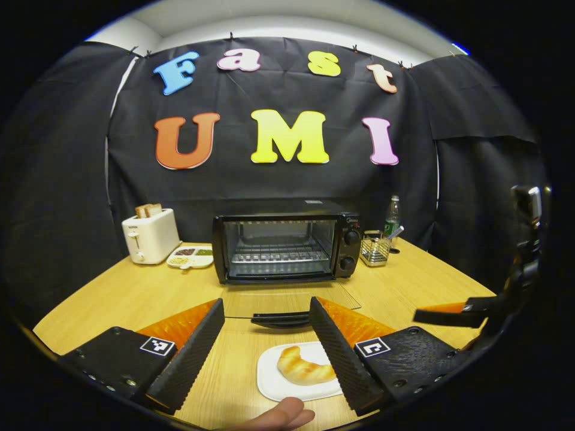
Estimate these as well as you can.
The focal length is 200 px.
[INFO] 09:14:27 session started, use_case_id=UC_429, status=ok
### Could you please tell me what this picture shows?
It shows a gripper's view of a wooden table with a black toaster oven, a white toaster and a plate of bread, in front of a black curtain with colourful letters.

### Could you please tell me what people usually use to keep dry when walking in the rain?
An umbrella or a raincoat.

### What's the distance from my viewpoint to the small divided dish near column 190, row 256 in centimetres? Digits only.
51.5

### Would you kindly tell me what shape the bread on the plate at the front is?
It is curved, like a crescent.

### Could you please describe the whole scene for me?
A wide-angle camera looks past two gripper fingers at a light wooden table set with kitchen items. An open toaster oven stands in the middle, with a toaster on the left and a bottle on the right. Behind the table, black curtains hold large colourful letters spelling "Fast UMI".

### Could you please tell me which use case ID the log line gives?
The use case ID is UC_429.

